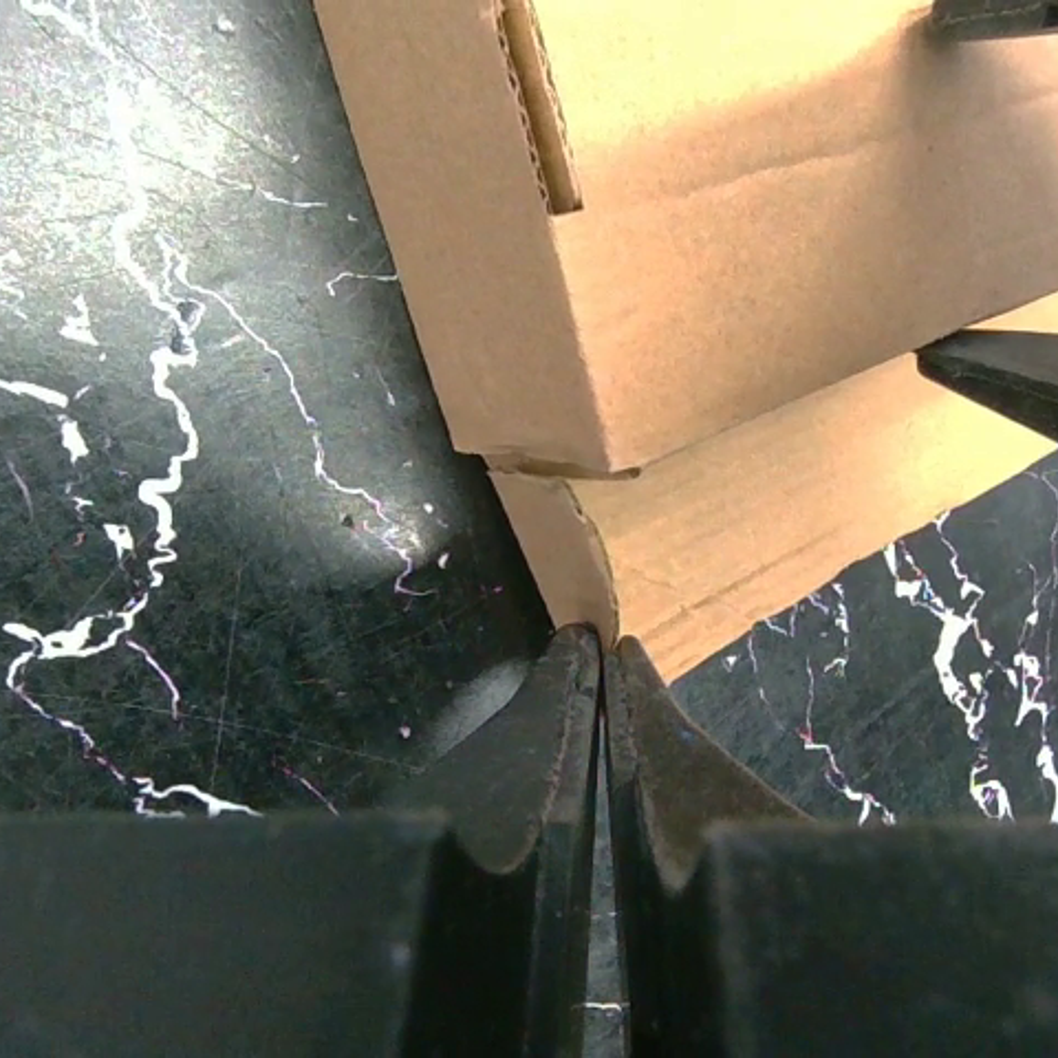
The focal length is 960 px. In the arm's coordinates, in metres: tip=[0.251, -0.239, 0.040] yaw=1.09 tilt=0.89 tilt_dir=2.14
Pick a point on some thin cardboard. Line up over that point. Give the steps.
Thin cardboard: pixel (675, 552)
Where the gripper would land: (531, 622)
Offset right in the image ≈ 0.024 m
Offset up in the image ≈ 0.012 m
Image right, in the arm's axes = (cos(yaw), sin(yaw)) = (cos(1.09), sin(1.09)) = (0.462, 0.887)
Image up, in the arm's axes = (-sin(yaw), cos(yaw)) = (-0.887, 0.462)
Move = offset right · image right + offset up · image up = 0.024 · (0.462, 0.887) + 0.012 · (-0.887, 0.462) = (0.000, 0.027) m
Target = tip + move = (0.251, -0.239) + (0.000, 0.027) = (0.251, -0.212) m
Length of the move = √(0.000² + 0.027²) = 0.027 m
Already lined up (within 0.02 m)? 0.027 ≥ 0.02, so no
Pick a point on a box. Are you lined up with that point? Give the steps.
Box: pixel (719, 192)
Where the gripper would land: (531, 622)
Offset right in the image ≈ -0.001 m
Offset up in the image ≈ 0.064 m
Image right, in the arm's axes = (cos(yaw), sin(yaw)) = (cos(1.09), sin(1.09)) = (0.462, 0.887)
Image up, in the arm's axes = (-sin(yaw), cos(yaw)) = (-0.887, 0.462)
Move = offset right · image right + offset up · image up = -0.001 · (0.462, 0.887) + 0.064 · (-0.887, 0.462) = (-0.057, 0.029) m
Target = tip + move = (0.251, -0.239) + (-0.057, 0.029) = (0.194, -0.210) m
Length of the move = √((-0.057)² + 0.029²) = 0.064 m
Lined up (within 0.02 m)? 0.064 ≥ 0.02, so no
